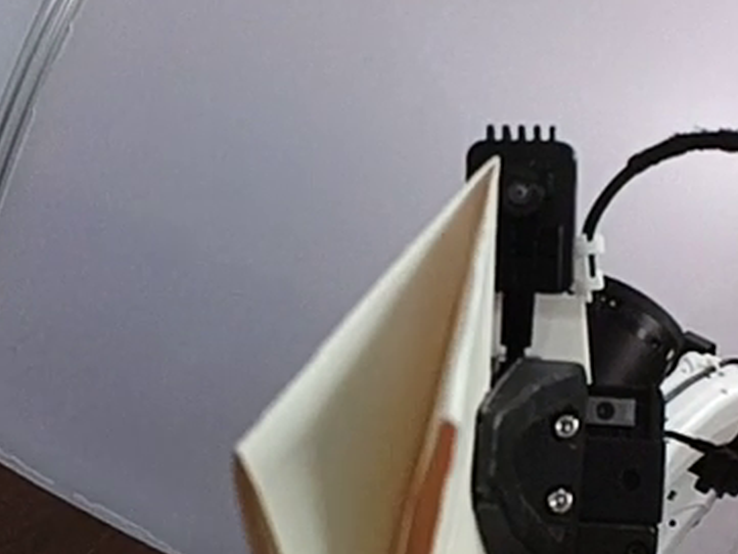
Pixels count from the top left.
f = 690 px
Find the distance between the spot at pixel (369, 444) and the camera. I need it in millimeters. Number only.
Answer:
63
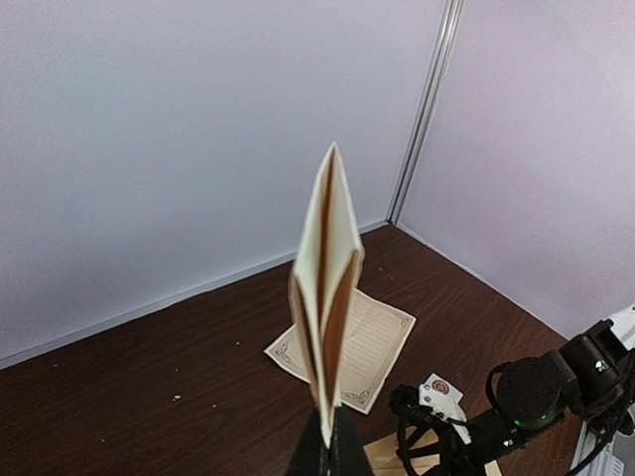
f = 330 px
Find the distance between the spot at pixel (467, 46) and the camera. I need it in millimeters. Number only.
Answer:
714
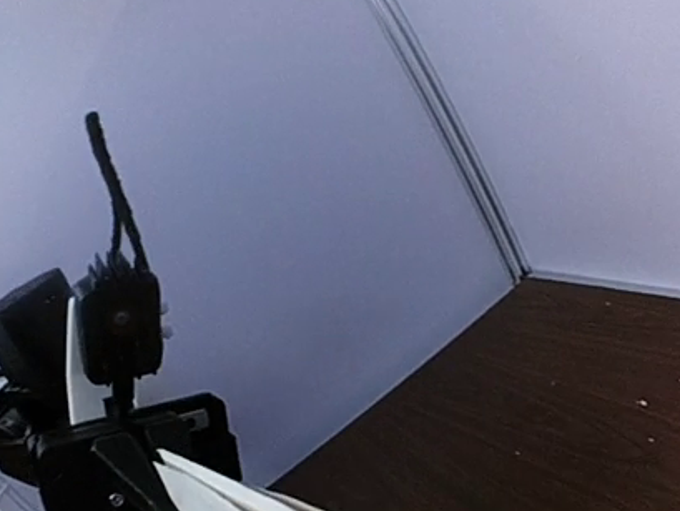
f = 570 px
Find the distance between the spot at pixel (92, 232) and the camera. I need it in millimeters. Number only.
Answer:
682
